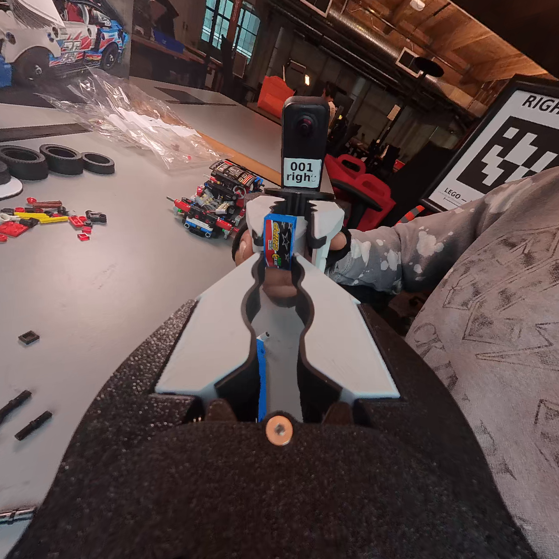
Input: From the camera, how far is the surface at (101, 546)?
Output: Around 0.037 m.
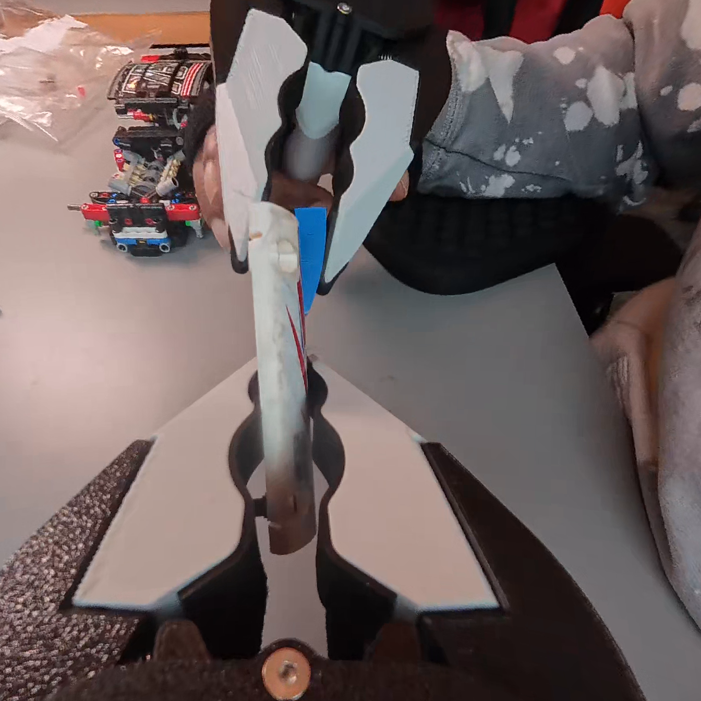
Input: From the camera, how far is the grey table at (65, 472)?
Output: Around 0.198 m.
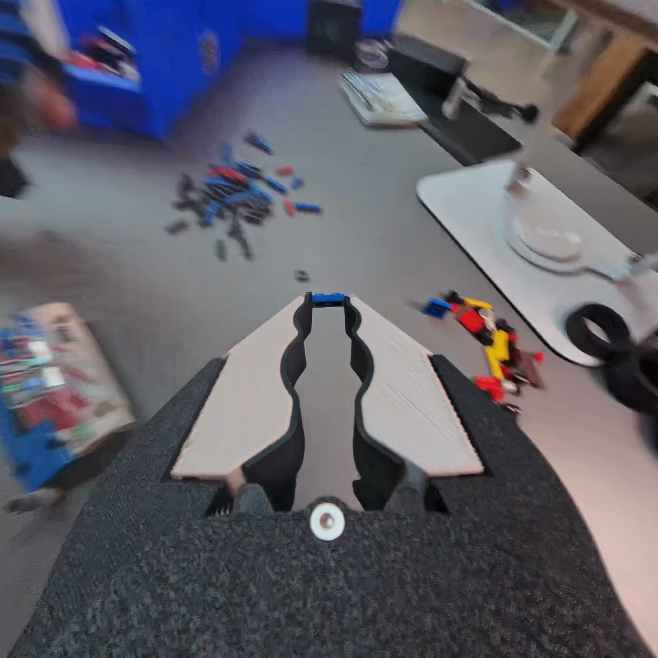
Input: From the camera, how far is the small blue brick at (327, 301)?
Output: Around 0.141 m.
